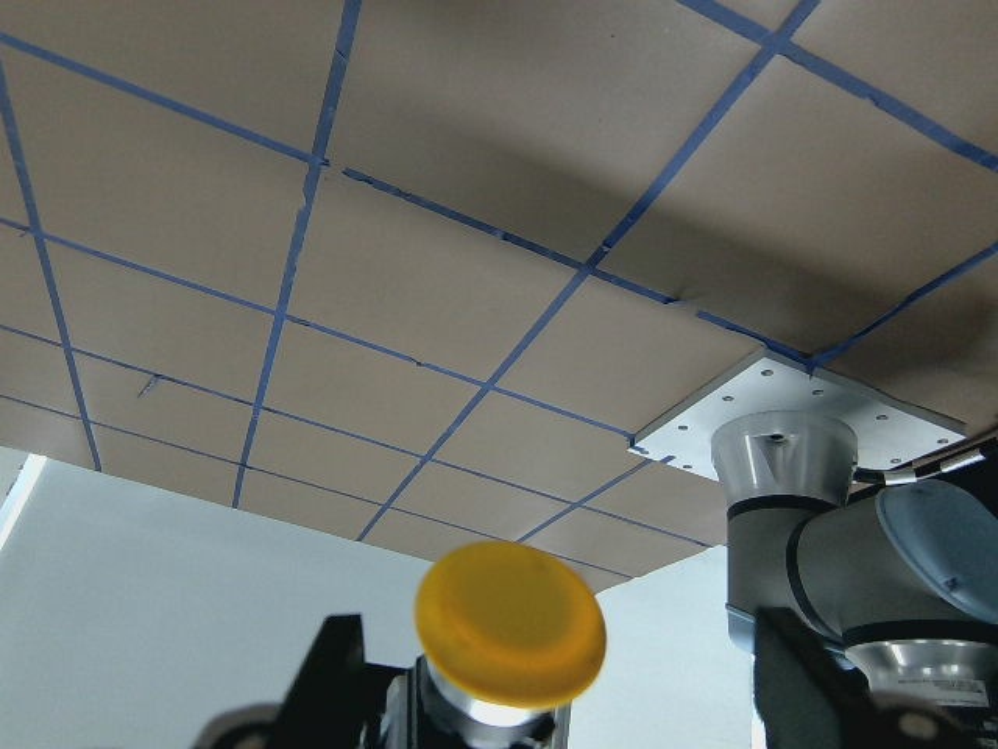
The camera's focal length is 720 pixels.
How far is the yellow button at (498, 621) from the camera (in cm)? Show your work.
Actual span ≈ 5.3 cm
Endpoints: (417, 601), (603, 648)
Span in the image = √((603 − 417)² + (648 − 601)²) = 192 px
Distance from the camera = focal length × actual span ÷ span in the image = 720 × 5.3 ÷ 192 = 19.9 cm
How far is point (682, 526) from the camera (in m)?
1.062
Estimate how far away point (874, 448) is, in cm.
75.9
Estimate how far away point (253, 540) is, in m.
1.610
